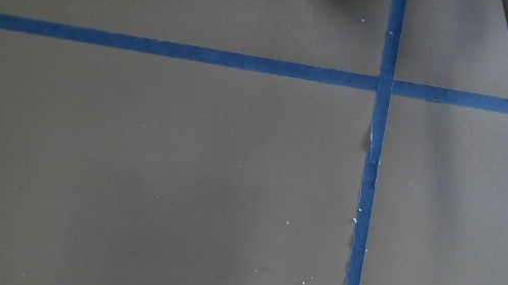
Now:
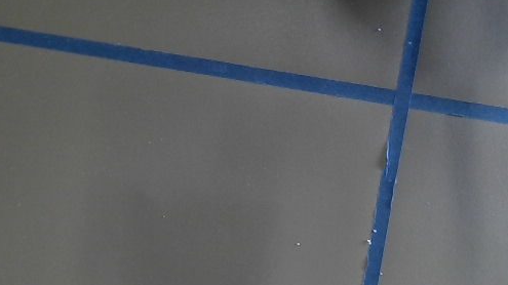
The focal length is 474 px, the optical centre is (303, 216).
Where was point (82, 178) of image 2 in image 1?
[78, 160]
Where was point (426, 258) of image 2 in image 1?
[408, 236]
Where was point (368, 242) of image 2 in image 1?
[354, 220]
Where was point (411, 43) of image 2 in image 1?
[392, 33]
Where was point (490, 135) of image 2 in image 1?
[466, 120]
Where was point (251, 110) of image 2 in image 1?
[242, 95]
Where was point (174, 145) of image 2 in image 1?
[168, 128]
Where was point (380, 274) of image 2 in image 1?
[365, 251]
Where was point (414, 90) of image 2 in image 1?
[395, 77]
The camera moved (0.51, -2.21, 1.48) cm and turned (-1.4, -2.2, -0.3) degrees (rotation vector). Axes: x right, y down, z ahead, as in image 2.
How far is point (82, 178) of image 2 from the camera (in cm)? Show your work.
Same point in image 1: (78, 160)
Lens distortion: small
With the camera's turn undone = (78, 160) rotated by (1.4, 2.2, 0.3) degrees = (100, 148)
Parallax in y = 148 − 178 = -30 px
Pixels from centre = 148 − 216 = -68 px
Depth = (focal length × move down − pixels from centre × move ahead) / parallax = (474 × (-2.21) − (-68) × 1.48) / (-30) = (-1047.54 − (-100.64)) / (-30) = -946.9 / (-30) = 31.6 cm
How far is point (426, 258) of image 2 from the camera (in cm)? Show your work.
Same point in image 1: (408, 236)
Lens distortion: small
With the camera's turn undone = (408, 236) rotated by (1.4, 2.2, 0.3) degrees = (427, 225)
Parallax in y = 225 − 258 = -33 px
Pixels from centre = 225 − 216 = 9 px
Depth = (focal length × move down − pixels from centre × move ahead) / parallax = (474 × (-2.21) − 9 × 1.48) / (-33) = (-1047.54 − 13.32) / (-33) = -1060.86 / (-33) = 32.1 cm
